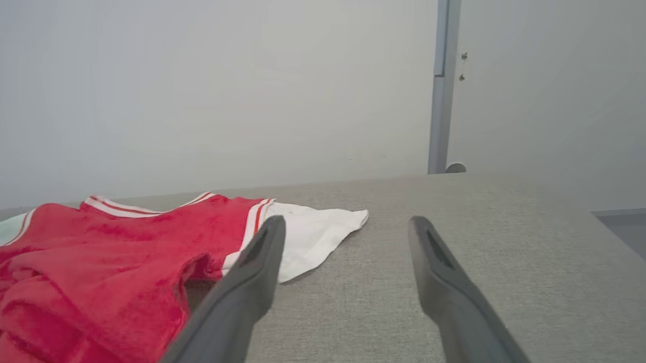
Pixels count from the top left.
Distance of the spot at pixel column 392, row 149 from the lens? Tell me briefly.
Answer: Close to 0.585 metres.
I want to know how far the grey upright post seen at column 445, row 56 is from the camera. Answer in a sentence.
Answer: I'd estimate 0.501 metres.
hey which is further back, the spot at pixel column 214, row 13 or the spot at pixel column 32, row 133
Answer in a sentence.
Answer: It's the spot at pixel column 32, row 133.
Is the spot at pixel column 301, row 25 farther from the camera than the spot at pixel column 350, row 164? Write 1 for yes and 0 for no.
Answer: 0
distance camera the spot at pixel column 281, row 148
Answer in a sentence.
Answer: The spot at pixel column 281, row 148 sits about 0.586 metres away.
